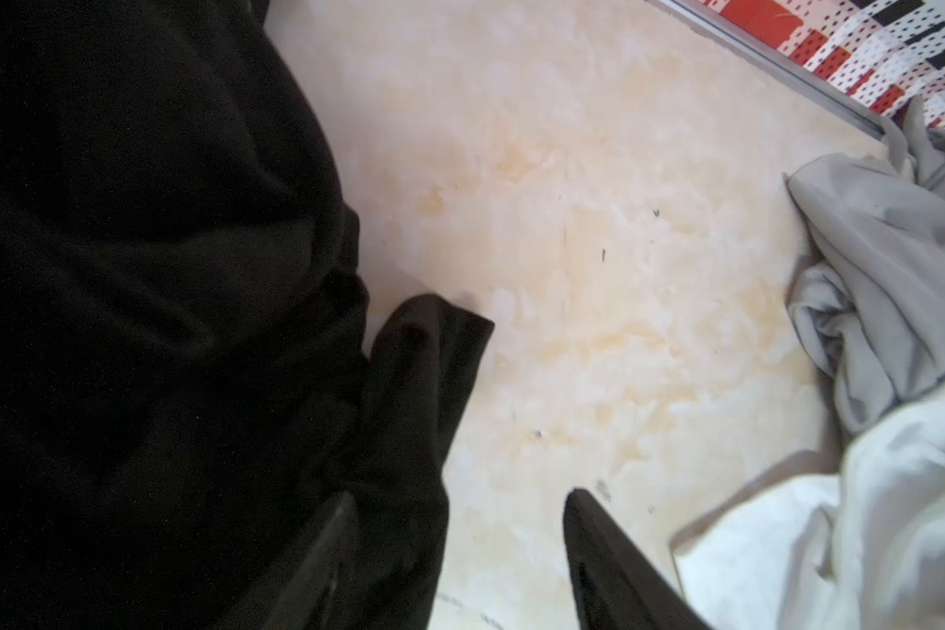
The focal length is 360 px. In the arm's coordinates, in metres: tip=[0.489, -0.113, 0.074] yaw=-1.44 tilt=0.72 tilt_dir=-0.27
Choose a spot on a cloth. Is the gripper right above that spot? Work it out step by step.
Cloth: at (874, 303)
Where the gripper would land: (410, 466)
Gap right in the image ≈ 0.280 m
Gap up in the image ≈ 0.072 m
Image right, in the arm's axes = (cos(yaw), sin(yaw)) = (cos(-1.44), sin(-1.44)) = (0.130, -0.991)
Image up, in the arm's axes = (-sin(yaw), cos(yaw)) = (0.991, 0.130)
Move = gap right × image right + gap up × image up = 0.280 × (0.130, -0.991) + 0.072 × (0.991, 0.130) = (0.108, -0.268) m
Goal = tip + move = (0.489, -0.113) + (0.108, -0.268) = (0.597, -0.381) m
Distance to move = √(0.108² + (-0.268)²) = 0.289 m
Lined up (within 0.02 m)? 0.289 ≥ 0.02, so no
